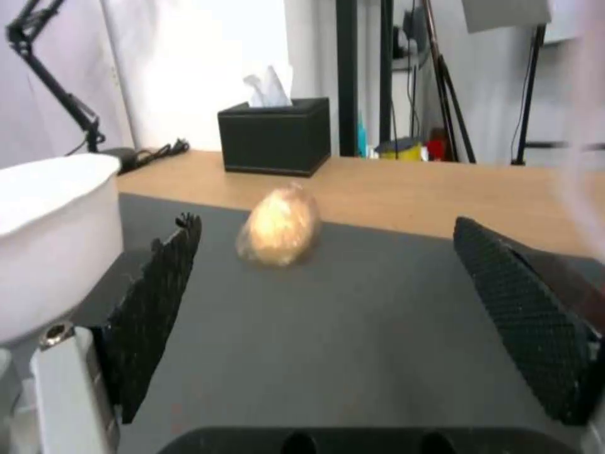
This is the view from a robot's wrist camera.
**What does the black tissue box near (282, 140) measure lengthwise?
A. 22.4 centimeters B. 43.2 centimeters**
A

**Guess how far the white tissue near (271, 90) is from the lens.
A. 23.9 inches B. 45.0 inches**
A

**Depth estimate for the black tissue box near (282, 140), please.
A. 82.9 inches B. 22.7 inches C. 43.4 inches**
B

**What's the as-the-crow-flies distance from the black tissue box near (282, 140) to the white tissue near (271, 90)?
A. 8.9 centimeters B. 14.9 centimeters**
A

